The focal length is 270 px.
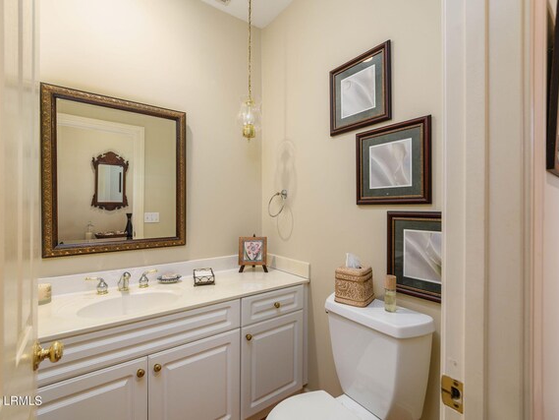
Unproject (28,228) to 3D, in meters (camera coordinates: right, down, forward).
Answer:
(-0.60, 0.04, 0.65)

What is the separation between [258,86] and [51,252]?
5.99 feet

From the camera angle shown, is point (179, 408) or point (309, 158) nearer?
point (179, 408)

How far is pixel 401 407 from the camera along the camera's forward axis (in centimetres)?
113

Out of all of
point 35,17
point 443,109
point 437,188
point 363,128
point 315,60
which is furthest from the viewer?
point 315,60

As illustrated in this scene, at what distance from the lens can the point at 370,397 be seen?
1197 mm

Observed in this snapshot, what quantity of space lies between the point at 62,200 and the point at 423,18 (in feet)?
6.64

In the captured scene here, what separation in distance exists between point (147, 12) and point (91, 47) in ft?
1.45

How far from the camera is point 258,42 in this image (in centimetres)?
226

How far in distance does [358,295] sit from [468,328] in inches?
32.1

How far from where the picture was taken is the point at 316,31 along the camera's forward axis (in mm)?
1793

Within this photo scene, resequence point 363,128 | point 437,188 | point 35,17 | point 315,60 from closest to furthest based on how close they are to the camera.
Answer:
point 35,17
point 437,188
point 363,128
point 315,60

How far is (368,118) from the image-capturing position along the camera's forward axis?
1.48m

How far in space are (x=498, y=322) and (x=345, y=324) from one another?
2.93 ft

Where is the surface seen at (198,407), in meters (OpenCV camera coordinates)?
(-0.41, 1.00, 1.37)

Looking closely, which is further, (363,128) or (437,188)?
(363,128)

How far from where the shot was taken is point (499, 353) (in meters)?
0.49

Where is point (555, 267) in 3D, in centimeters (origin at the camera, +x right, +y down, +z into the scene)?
(78, 16, 77)

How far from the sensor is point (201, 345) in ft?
4.53

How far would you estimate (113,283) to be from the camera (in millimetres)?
1600

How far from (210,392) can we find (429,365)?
107cm

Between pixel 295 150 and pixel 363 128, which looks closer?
pixel 363 128

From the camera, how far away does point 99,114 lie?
158 cm
